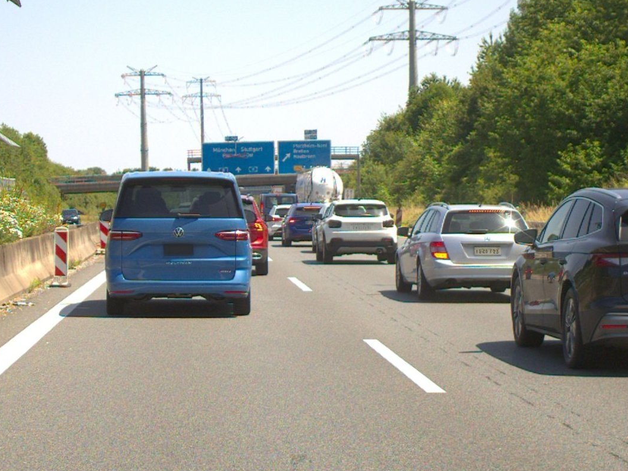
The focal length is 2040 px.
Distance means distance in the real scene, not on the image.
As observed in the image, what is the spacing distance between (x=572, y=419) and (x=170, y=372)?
4663mm

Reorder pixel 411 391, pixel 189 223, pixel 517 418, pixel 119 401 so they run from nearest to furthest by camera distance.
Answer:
pixel 517 418 < pixel 119 401 < pixel 411 391 < pixel 189 223

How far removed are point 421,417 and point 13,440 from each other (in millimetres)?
3027

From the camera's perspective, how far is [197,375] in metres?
17.6

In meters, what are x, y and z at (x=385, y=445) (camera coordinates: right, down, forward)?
(0.44, 1.28, 12.53)

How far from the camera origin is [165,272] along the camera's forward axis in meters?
25.7

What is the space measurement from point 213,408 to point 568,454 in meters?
3.43

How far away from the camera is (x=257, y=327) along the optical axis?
23.9 meters

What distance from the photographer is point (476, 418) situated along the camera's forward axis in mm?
14171

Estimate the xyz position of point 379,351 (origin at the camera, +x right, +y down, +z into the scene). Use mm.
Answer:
(652, 1149, 20383)

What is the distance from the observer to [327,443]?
41.8 feet

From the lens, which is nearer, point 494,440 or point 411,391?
point 494,440

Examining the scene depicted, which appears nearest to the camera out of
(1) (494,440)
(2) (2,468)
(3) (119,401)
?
(2) (2,468)

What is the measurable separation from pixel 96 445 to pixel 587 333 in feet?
22.8

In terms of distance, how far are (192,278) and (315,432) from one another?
12467mm

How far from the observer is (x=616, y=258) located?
17.6 meters

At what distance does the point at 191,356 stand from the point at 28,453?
768 cm

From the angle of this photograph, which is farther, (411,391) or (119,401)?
(411,391)

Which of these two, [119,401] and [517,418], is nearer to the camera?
[517,418]

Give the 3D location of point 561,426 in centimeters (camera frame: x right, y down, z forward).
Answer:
(166, 127, 1375)

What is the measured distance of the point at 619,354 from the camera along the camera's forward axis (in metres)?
17.5

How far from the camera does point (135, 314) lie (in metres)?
26.1

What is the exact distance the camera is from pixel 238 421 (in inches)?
543
